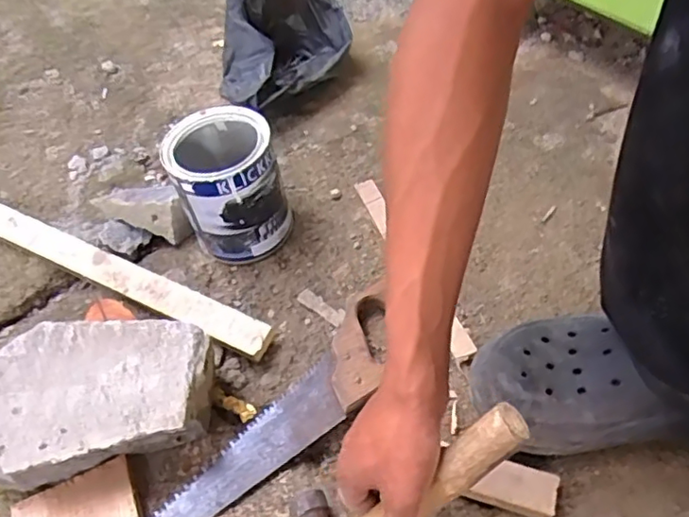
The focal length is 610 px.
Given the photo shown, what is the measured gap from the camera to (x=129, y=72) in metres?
0.895

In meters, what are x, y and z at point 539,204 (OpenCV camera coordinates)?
(0.222, -0.061, 0.698)

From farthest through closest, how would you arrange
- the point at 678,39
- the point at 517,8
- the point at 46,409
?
the point at 46,409, the point at 517,8, the point at 678,39

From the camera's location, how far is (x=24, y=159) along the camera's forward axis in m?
0.797

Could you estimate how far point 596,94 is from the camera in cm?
80.5

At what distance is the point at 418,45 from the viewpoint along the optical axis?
1.152 feet

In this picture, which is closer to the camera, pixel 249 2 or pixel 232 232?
pixel 232 232

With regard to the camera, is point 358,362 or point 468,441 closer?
point 468,441

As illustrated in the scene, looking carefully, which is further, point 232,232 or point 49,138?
point 49,138

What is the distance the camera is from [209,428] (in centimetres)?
55.8

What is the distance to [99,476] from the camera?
0.519m

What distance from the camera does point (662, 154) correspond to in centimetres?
33.7

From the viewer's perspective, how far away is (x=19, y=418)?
19.32 inches

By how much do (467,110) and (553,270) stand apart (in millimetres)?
348

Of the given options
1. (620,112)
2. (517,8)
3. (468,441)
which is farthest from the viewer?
(620,112)

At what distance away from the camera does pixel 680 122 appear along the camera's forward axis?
0.320 meters

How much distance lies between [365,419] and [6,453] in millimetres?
295

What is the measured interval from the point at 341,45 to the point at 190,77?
224 mm

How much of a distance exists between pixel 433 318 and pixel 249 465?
0.247 metres

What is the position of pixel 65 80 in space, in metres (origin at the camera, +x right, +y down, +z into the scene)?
(-0.404, -0.257, 0.891)

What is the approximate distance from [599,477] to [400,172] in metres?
0.337

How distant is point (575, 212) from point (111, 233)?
1.724 ft

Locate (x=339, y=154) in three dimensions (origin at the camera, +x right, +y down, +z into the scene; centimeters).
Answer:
(-0.6, -13.0, 77.4)
